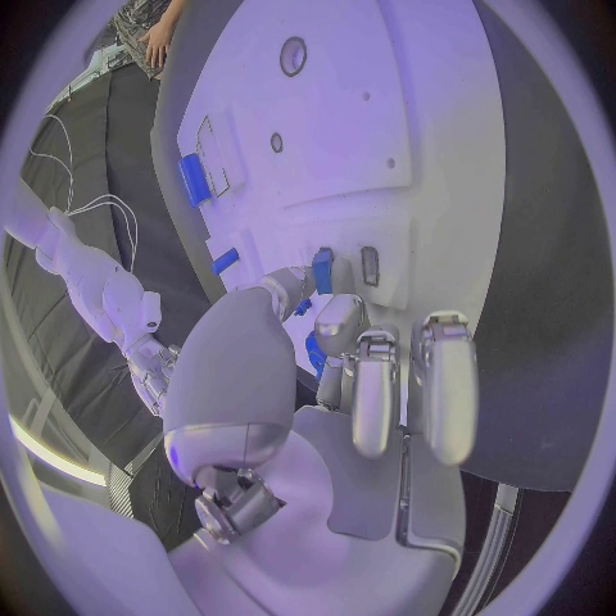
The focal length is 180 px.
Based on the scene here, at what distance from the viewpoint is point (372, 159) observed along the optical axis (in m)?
0.076

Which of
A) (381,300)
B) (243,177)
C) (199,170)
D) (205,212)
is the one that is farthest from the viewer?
(205,212)

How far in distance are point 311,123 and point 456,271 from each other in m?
0.113

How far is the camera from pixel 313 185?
10.6 cm

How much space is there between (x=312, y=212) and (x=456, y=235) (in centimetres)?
10.0

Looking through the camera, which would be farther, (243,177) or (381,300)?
(243,177)

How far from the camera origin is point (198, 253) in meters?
0.416

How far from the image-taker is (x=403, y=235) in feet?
0.287

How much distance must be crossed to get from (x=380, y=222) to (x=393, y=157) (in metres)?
0.032

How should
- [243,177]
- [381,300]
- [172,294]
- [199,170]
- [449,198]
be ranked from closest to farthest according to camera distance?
[449,198], [381,300], [243,177], [199,170], [172,294]

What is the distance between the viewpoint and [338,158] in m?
0.087

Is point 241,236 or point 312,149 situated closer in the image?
point 312,149

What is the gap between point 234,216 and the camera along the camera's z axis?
19.9 centimetres

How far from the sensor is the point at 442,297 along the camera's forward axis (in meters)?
0.094

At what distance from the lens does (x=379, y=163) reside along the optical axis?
75 mm

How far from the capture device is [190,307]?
0.971 meters

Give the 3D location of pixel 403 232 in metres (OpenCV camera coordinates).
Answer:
(0.052, -0.035, 0.087)

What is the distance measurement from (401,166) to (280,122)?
8.6 cm

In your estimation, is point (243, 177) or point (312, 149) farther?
point (243, 177)

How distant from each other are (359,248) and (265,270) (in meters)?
0.141

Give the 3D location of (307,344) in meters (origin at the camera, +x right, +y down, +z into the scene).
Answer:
(-0.005, 0.035, 0.219)

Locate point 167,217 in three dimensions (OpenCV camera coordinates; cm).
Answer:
(-80.8, -41.6, 72.2)

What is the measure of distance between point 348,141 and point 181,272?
1.146m
